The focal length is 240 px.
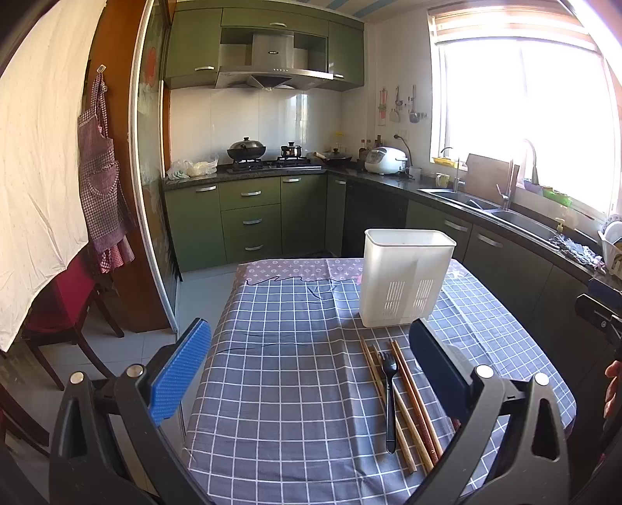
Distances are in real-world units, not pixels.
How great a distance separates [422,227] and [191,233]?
60.71 inches

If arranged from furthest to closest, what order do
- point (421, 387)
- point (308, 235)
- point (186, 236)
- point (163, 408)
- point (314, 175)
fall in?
point (308, 235) > point (314, 175) > point (186, 236) > point (421, 387) > point (163, 408)

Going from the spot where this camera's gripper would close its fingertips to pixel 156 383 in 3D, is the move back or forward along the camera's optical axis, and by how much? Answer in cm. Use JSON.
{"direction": "back", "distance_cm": 7.0}

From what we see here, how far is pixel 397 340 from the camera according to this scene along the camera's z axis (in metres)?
0.362

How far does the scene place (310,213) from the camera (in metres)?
1.987

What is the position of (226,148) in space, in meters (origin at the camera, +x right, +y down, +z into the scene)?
(-0.752, -0.969, 1.936)

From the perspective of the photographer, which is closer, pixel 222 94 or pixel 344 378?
pixel 344 378

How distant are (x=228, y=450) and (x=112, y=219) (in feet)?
3.696

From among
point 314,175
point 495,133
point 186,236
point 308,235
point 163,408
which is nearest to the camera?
point 163,408

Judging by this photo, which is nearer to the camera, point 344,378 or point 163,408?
point 163,408

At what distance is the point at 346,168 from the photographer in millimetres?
1860

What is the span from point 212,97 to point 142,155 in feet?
3.709

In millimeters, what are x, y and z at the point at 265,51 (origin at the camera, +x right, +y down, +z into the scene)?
(-364, -1692, 1426)

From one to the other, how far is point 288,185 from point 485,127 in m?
1.545

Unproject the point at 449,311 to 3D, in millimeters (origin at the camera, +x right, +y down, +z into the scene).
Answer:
(284, 115, 415)

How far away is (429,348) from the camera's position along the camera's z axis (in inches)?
3.32

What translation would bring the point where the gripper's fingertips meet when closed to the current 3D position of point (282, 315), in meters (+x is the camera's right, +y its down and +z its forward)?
(-0.049, 0.075, 0.292)

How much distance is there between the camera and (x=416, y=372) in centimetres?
29.7

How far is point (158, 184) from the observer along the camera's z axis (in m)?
1.360

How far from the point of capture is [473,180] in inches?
47.10

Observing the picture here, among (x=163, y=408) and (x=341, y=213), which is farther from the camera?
(x=341, y=213)

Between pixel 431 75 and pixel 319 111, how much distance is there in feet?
4.031

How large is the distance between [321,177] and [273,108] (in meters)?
0.893

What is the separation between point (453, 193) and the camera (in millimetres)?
1225

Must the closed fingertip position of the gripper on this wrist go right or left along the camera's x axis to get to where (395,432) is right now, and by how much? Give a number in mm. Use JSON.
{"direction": "right", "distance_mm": 104}

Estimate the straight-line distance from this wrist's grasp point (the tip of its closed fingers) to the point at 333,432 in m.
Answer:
0.200

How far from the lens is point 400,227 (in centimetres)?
126.8
